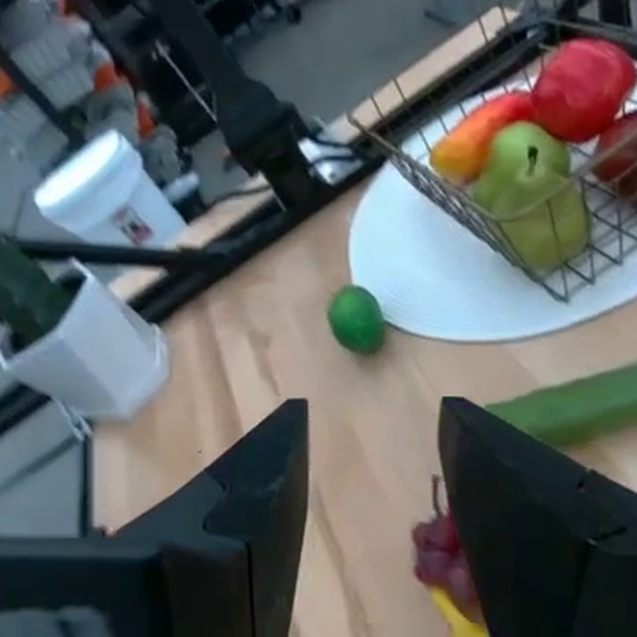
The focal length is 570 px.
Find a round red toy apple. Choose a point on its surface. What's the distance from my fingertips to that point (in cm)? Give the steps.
Where the fingertips would meet: at (372, 419), depth ≈ 10.9 cm
Round red toy apple: at (588, 78), depth ≈ 45.1 cm
Forward = object depth - fingertip depth = 45.1 - 10.9 = 34.2 cm
Right of the fingertips ≈ 20.5 cm
Down from the fingertips ≈ -21.2 cm
Straight-line distance = sqrt(forward^2 + right^2 + down^2) = sqrt(34.2^2 + 20.5^2 + (-21.2)^2) = 45.2 cm
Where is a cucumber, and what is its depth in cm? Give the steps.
Pixel: (565, 414)
Edges: (605, 373), (621, 427)
Apparent span = sqrt((621 - 605)^2 + (427 - 373)^2) = 56 px
Real span ≈ 3.4 cm
Distance = focal length * real span / apparent span = 570 * 3.4 / 56 = 34.6 cm
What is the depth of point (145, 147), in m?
2.815
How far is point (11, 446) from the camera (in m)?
2.377
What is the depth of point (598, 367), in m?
0.400
